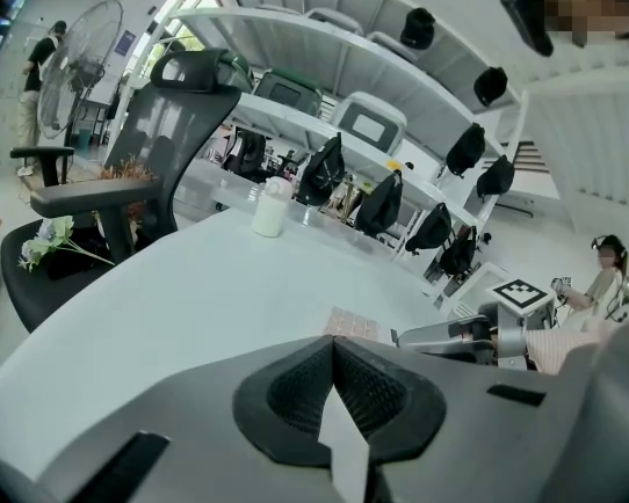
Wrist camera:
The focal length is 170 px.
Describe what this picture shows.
A wide-angle view over a white table in a bright room, with an office chair, a fan, white shelving hung with black caps and bags, and people in the background.
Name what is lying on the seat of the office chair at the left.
a bunch of flowers
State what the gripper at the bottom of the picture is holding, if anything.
nothing
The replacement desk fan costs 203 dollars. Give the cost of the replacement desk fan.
203 dollars
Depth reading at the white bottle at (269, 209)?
15 inches
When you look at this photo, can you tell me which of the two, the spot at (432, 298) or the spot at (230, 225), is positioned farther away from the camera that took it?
The spot at (432, 298)
